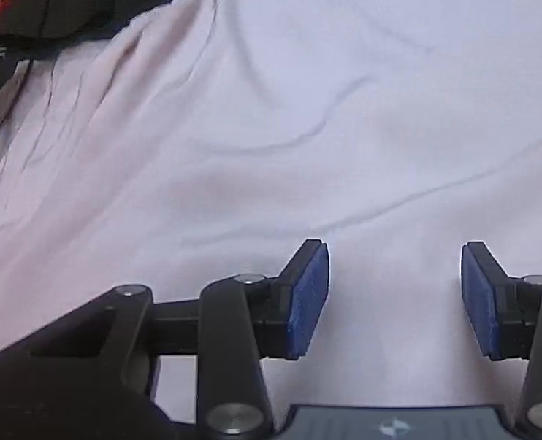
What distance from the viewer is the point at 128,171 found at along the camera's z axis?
297mm

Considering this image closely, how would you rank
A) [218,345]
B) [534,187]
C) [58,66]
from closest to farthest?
[218,345] < [534,187] < [58,66]

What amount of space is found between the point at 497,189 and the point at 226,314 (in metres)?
0.145

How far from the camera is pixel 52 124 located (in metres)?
0.354

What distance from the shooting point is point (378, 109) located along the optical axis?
10.23 inches

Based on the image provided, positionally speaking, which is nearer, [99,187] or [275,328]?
[275,328]

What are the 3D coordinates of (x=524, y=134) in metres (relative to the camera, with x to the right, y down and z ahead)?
(0.108, -0.036, 0.213)

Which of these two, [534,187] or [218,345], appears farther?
[534,187]

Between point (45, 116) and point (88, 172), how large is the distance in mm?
99

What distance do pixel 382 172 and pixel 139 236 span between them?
11.8cm

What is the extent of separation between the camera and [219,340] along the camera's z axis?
0.267 ft

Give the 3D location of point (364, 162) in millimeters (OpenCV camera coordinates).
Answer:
(42, -26, 238)

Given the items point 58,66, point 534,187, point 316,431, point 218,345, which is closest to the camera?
point 316,431

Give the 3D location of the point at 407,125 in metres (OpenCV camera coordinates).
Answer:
(0.063, -0.044, 0.243)

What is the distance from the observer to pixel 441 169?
0.217 meters

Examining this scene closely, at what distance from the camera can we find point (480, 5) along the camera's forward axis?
29.4 centimetres

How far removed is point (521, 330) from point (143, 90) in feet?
1.042

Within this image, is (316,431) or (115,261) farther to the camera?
(115,261)

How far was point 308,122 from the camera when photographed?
0.890 feet

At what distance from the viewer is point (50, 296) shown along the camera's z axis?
248 mm

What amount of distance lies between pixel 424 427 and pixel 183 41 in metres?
0.375

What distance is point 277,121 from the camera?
0.280 m

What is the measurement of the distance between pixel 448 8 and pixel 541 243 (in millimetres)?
189
